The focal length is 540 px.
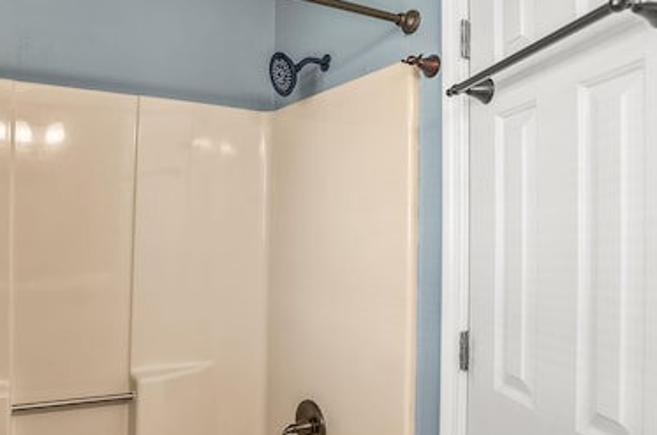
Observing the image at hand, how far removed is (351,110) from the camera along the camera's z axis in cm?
167

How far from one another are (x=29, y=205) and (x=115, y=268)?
339 mm

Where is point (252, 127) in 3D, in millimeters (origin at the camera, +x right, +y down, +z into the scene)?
(-292, -332, 2037)

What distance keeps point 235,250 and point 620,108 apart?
131 centimetres

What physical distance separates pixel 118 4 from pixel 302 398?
1.54 m

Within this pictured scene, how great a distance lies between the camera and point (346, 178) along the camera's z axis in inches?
66.1

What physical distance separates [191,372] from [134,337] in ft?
0.79

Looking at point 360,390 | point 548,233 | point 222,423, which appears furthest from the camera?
point 222,423

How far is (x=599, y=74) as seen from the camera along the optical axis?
3.35 feet

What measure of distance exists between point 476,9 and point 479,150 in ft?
1.07

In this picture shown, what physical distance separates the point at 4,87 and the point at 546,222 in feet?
5.03

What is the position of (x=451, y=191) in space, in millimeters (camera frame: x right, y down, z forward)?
(284, -58, 1361)

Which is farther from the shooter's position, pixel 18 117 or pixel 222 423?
pixel 222 423

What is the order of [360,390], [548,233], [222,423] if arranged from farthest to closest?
[222,423] → [360,390] → [548,233]

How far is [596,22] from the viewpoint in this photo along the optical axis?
39.5 inches

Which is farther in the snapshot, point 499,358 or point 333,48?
point 333,48

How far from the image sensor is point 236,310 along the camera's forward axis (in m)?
1.96

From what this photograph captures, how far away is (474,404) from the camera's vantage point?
50.7 inches

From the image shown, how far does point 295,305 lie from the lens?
188 centimetres

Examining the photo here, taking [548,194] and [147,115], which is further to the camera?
[147,115]

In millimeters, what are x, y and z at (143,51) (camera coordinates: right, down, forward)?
(-681, -603, 1952)

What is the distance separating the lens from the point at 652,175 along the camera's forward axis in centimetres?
92

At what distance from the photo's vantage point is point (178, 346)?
1.82 m
